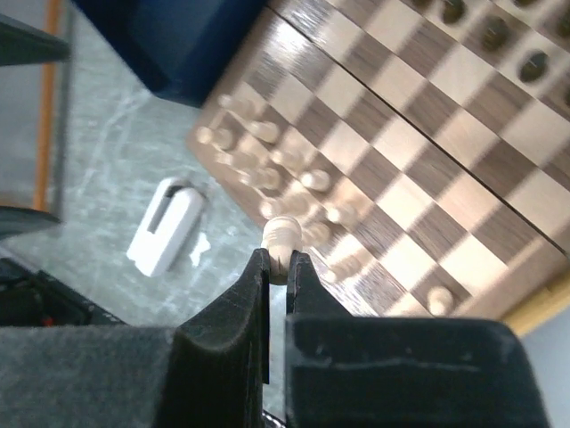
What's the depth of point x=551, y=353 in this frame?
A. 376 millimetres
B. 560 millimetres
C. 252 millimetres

C.

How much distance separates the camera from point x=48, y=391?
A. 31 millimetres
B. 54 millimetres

A.

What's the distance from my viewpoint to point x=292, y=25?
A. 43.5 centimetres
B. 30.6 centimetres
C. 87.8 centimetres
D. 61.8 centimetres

B.

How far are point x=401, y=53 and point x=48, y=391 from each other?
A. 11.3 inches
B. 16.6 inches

A.

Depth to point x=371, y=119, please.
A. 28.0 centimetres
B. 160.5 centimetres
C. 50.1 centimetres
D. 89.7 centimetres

A.

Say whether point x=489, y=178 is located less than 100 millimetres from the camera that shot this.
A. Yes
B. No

B.

